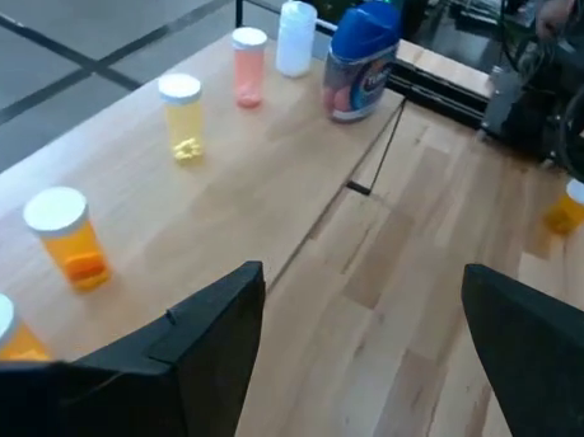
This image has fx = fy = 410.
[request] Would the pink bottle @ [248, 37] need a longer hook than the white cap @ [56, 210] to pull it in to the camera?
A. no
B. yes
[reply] B
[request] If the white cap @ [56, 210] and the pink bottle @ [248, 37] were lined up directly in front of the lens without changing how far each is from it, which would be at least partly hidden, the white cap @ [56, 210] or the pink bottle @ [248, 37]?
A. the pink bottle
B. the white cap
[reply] A
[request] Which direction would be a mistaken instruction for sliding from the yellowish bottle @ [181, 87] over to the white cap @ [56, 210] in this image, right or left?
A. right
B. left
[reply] A
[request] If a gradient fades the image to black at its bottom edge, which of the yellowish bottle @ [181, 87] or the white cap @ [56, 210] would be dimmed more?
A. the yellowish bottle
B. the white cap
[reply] B
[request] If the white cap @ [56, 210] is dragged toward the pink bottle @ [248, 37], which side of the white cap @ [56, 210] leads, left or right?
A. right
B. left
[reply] A
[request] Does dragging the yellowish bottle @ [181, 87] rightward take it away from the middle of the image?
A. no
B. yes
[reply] A
